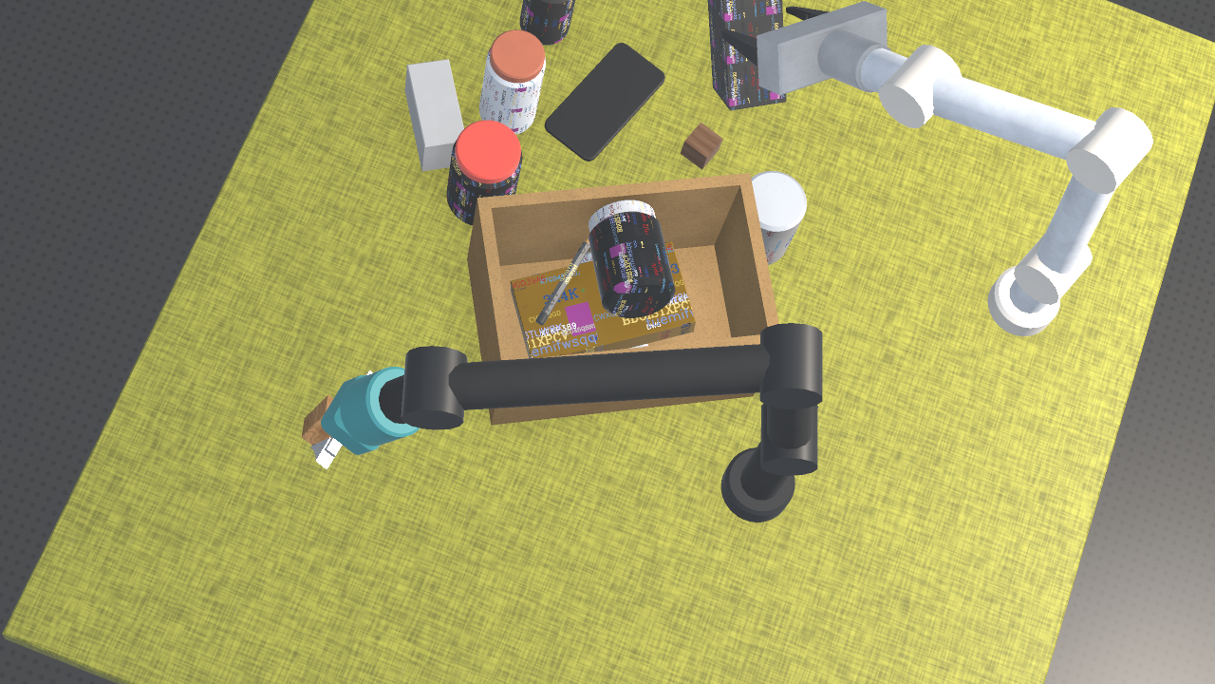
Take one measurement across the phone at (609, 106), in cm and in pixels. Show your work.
Actual span: about 7.3 cm
Edge pixels: (582, 81), (627, 122)
Apparent span = sqrt((627 - 582)^2 + (122 - 81)^2) = 61 px
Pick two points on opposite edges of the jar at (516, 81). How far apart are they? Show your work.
Actual span: about 6.3 cm
Edge pixels: (484, 75), (540, 86)
Apparent span = sqrt((540 - 484)^2 + (86 - 75)^2) = 57 px
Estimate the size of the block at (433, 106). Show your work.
Actual span: about 12.1 cm
Edge pixels: (424, 63), (446, 167)
Apparent span = sqrt((446 - 424)^2 + (167 - 63)^2) = 106 px
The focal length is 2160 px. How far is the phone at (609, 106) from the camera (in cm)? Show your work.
Depth = focal length * actual span / apparent span = 2160 * 7.3 / 61 = 258.5 cm
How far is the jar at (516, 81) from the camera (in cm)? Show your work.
Depth = focal length * actual span / apparent span = 2160 * 6.3 / 57 = 238.7 cm
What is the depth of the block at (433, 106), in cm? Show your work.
Depth = focal length * actual span / apparent span = 2160 * 12.1 / 106 = 246.6 cm
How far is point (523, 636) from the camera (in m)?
2.31
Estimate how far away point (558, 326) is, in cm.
233.3
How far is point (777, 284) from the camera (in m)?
2.49
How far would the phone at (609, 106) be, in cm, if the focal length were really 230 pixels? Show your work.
Depth = focal length * actual span / apparent span = 230 * 7.3 / 61 = 27.5 cm
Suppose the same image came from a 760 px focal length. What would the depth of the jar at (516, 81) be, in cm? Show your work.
Depth = focal length * actual span / apparent span = 760 * 6.3 / 57 = 84.0 cm
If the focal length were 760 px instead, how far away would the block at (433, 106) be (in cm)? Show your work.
Depth = focal length * actual span / apparent span = 760 * 12.1 / 106 = 86.8 cm
